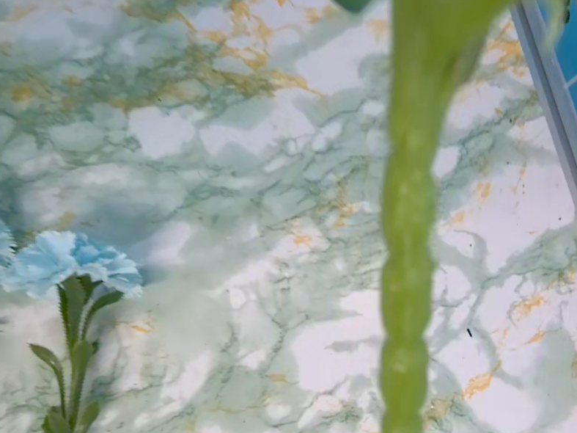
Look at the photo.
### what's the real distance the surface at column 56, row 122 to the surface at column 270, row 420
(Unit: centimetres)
25.9 cm

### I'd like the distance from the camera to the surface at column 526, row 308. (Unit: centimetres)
34.9 cm

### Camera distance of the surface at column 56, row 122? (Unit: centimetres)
40.9 cm

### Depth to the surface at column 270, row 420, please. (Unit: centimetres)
32.4 cm

